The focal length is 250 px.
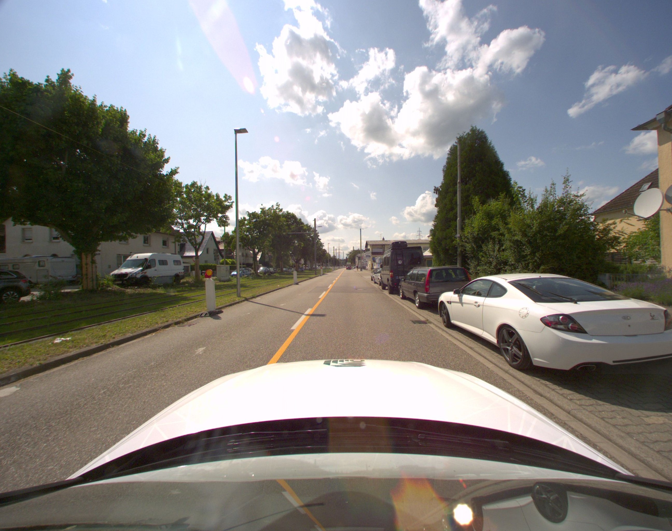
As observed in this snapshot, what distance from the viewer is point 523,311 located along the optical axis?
3.45 m

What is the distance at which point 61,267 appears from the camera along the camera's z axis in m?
23.9

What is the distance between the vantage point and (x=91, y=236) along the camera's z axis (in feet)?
47.7

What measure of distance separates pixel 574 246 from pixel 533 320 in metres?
11.8

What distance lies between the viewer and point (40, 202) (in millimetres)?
12308

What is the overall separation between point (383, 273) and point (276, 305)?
8100 millimetres

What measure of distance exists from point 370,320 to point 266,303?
521cm

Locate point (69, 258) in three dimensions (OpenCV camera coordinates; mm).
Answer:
(-26571, -559, 24604)

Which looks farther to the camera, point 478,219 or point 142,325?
point 478,219

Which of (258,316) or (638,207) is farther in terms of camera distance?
(638,207)

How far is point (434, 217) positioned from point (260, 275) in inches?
1108

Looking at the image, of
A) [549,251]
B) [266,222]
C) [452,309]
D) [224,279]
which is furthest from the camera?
[266,222]

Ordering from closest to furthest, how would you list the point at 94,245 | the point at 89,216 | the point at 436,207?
the point at 89,216 → the point at 94,245 → the point at 436,207

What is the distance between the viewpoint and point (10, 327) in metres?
6.58

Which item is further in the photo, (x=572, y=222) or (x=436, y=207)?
(x=436, y=207)

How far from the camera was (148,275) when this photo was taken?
60.5 feet

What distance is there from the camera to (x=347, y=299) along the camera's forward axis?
11.1 meters

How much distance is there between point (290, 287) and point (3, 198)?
14688 mm

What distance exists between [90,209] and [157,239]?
80.9 ft

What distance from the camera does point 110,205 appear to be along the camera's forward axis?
13.9 meters

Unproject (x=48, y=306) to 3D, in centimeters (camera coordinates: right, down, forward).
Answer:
(-1188, 171, 1021)

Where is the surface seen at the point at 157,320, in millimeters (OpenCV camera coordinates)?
(-5096, 1541, 6996)

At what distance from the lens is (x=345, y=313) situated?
787cm
